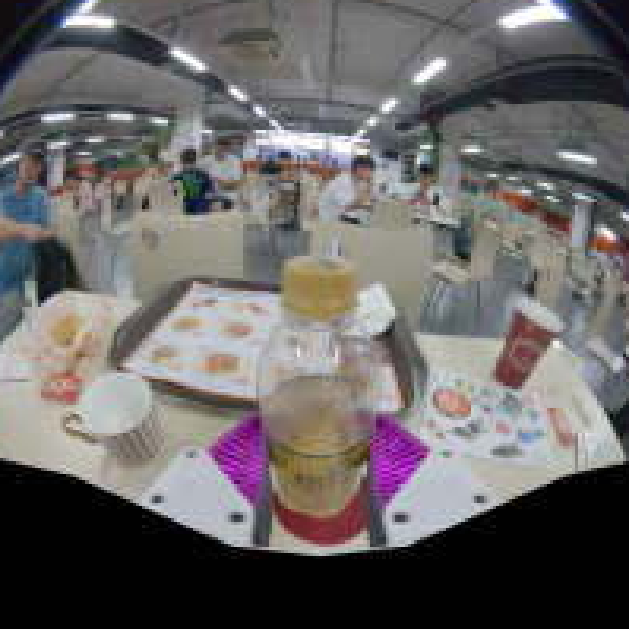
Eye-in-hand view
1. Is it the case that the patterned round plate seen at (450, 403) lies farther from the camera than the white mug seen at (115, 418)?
yes
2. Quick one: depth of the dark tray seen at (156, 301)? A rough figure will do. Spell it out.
forty-one centimetres
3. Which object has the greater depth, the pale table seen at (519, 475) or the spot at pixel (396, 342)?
the spot at pixel (396, 342)
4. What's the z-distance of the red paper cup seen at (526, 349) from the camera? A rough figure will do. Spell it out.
thirty-one centimetres
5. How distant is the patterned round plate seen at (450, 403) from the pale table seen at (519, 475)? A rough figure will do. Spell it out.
fifteen centimetres
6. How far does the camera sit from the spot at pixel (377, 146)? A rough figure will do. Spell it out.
six hundred forty-two centimetres
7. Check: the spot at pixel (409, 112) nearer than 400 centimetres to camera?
no
